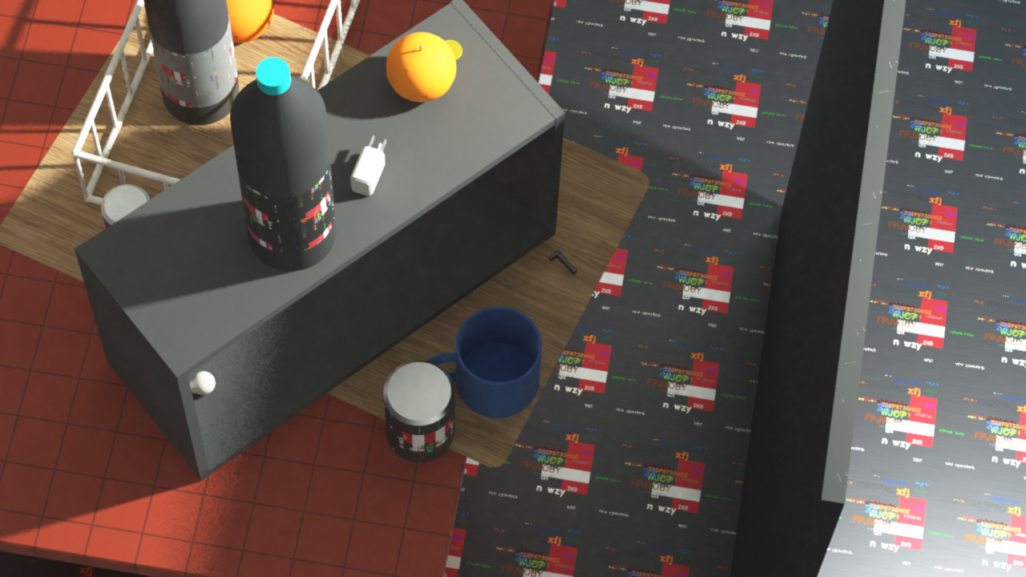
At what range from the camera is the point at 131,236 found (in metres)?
2.58

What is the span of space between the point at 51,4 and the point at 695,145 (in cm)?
126.2

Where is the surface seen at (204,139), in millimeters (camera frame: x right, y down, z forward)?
(-349, -168, 2942)

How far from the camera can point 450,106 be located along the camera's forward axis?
2.65m

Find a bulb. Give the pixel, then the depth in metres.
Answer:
(202,383), 2.772 metres

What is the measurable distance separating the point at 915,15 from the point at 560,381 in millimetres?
848

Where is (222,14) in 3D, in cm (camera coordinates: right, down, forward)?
(-31.1, -29.4, 278.8)

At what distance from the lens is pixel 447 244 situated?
2878 mm

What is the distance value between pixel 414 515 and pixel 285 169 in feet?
1.70

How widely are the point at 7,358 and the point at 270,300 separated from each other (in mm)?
412

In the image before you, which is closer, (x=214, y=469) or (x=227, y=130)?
(x=214, y=469)

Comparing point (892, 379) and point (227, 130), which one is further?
point (892, 379)

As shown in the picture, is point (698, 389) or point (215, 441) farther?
point (698, 389)

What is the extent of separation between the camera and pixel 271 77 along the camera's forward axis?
2.31 meters

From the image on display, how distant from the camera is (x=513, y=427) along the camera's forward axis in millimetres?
2796

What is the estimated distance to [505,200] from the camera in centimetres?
290.3

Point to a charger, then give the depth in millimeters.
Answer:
(368,169), 2588 millimeters

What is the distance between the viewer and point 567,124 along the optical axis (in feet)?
13.08

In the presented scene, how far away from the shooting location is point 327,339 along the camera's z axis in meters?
2.82
